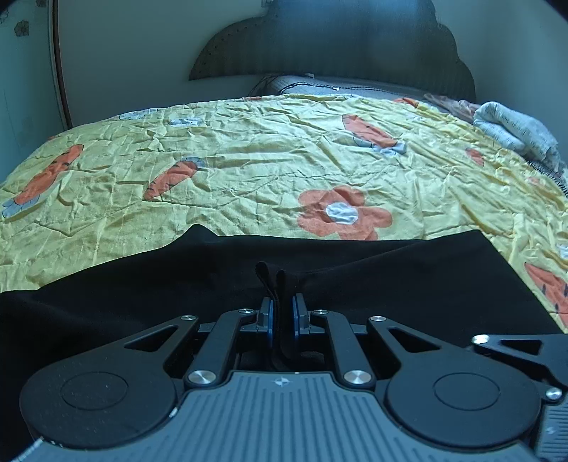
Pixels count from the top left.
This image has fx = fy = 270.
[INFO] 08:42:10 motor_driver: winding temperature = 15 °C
**What distance is point (x=94, y=79) from the camera at?**
939 mm

**Please report the distance between the lens and point (x=254, y=94).**
1196 mm

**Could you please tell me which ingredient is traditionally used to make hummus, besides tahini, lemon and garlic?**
Chickpeas

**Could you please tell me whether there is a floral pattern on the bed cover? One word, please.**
Yes

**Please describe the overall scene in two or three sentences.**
A bed with a dark, curved headboard is covered by a crinkled pale yellow cover with reddish-orange flowers. A piece of black fabric is spread across the near part of the bed, and a light blue bundle of cloth lies at the far right. The dark gripper is in the foreground, with its fingers over the black fabric.

**What's the distance from my viewpoint to point (x=164, y=105)?**
1166 mm

**In this image, which is closer: point (x=153, y=55) or the dark headboard @ (x=337, y=46)?**
point (x=153, y=55)

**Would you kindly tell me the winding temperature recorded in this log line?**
15 °C

